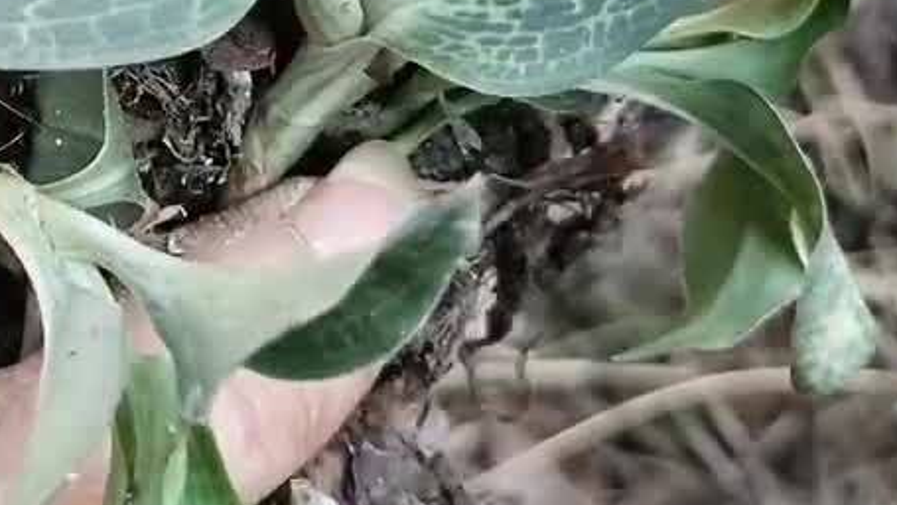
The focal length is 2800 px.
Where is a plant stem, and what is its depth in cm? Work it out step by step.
Pixel: (304, 109)
Endpoints: (233, 194), (363, 40)
Size in the image = sqrt((363 - 233)^2 + (194 - 40)^2) = 202 px
True size ≈ 2.3 cm
Depth = focal length * true size / size in the image = 2800 * 2.3 / 202 = 31.9 cm
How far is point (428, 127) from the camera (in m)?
0.336
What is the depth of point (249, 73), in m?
0.320
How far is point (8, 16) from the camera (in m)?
0.277
